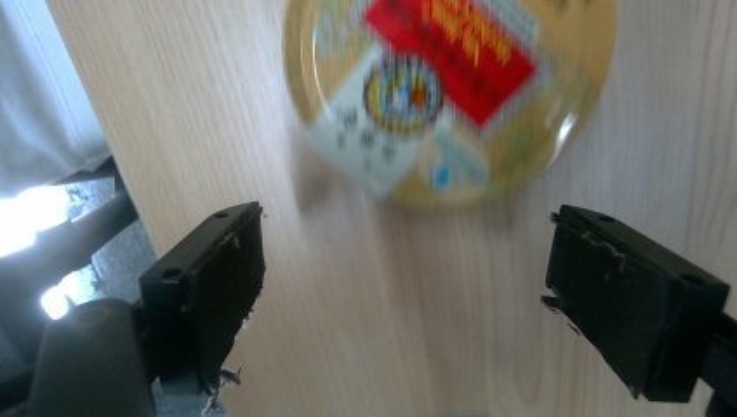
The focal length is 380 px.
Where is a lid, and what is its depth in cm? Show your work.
Pixel: (445, 87)
Edges: (296, 103), (593, 103)
Apparent size = 593 − 296 = 297 px
Real size ≈ 6.6 cm
Distance from the camera = focal length × real size / apparent size = 380 × 6.6 / 297 = 8.4 cm
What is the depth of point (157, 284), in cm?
6.2
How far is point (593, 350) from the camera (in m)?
0.132
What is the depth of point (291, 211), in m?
0.126
